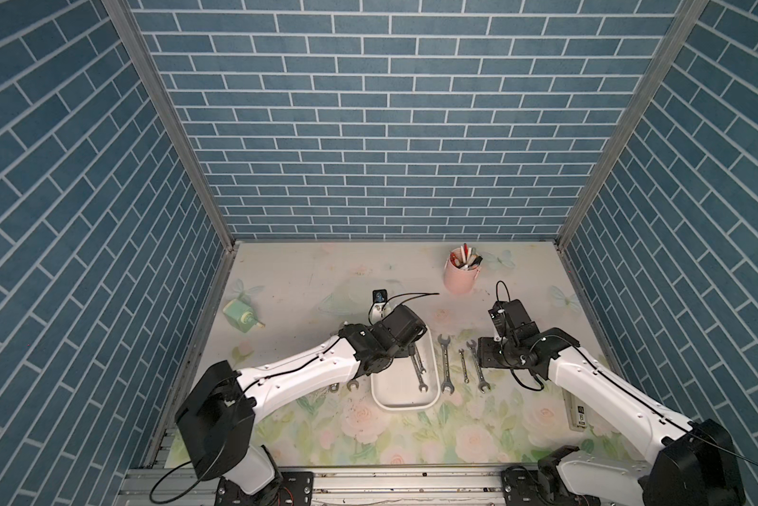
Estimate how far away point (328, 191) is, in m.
1.108
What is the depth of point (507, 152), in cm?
101.1
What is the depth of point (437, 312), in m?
1.050
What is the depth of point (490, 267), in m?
1.166
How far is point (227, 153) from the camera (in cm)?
101.2
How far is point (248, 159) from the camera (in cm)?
102.4
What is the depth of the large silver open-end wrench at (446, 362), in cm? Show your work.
True size ≈ 13.3 cm
Edge pixels: (444, 338), (448, 387)
Apparent size = √((448 - 444)² + (387 - 338)²) = 49 px
Focal length ≈ 350 px
Distance from the camera = focal length · true size / apparent size = 350 · 13.3 / 49 = 95.0 cm
